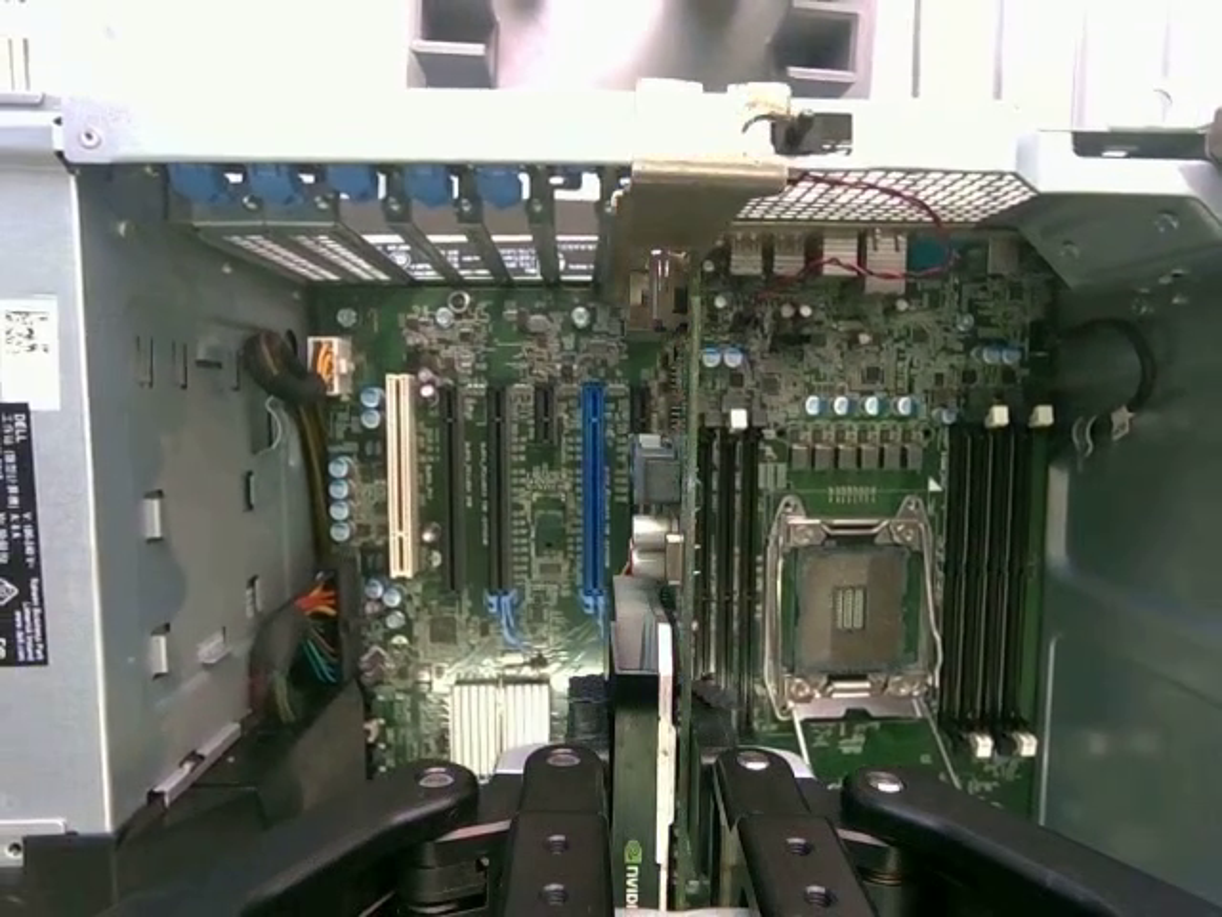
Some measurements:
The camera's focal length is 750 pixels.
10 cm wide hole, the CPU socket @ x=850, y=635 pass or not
yes

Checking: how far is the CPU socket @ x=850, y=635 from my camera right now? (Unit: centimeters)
The depth is 33.9 cm.

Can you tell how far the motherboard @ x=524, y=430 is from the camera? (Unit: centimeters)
That's 32.8 cm.

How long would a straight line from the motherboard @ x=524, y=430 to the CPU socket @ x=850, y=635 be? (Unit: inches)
Close to 6.8 in.

